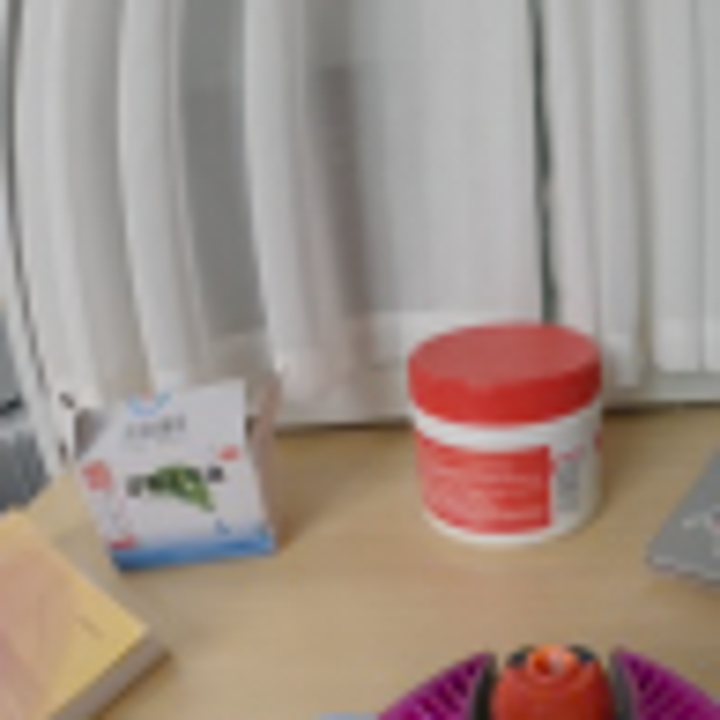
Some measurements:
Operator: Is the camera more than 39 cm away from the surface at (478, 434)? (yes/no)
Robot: no
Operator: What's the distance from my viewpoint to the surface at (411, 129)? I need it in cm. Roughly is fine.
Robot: I'd estimate 38 cm.
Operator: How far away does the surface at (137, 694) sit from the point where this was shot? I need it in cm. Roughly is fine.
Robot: It's about 24 cm away.
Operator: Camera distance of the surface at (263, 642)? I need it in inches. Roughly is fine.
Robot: 11 in.
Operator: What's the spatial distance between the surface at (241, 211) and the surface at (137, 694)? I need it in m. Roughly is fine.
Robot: approx 0.27 m
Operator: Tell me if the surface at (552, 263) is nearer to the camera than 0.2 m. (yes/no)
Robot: no
